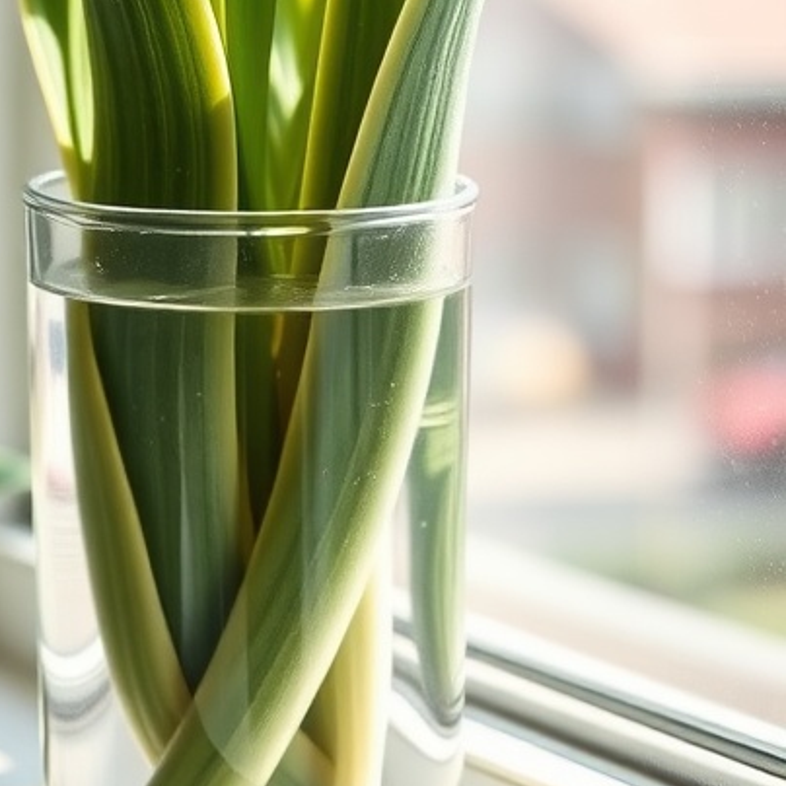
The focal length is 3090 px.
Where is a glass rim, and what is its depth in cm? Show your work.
Position in the image: (242, 218)
Edges: (28, 207), (465, 214)
Size in pixels = √((465 − 28)² + (214 − 207)²) = 437 px
Real size ≈ 7.4 cm
Distance = focal length × real size / size in pixels = 3090 × 7.4 / 437 = 52.3 cm
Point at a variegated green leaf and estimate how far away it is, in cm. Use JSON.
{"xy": [129, 88], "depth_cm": 52.8}
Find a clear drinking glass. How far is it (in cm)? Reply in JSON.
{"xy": [248, 607], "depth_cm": 51.9}
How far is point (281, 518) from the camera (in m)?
0.52
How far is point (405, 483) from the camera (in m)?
0.53
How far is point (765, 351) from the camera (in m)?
0.58
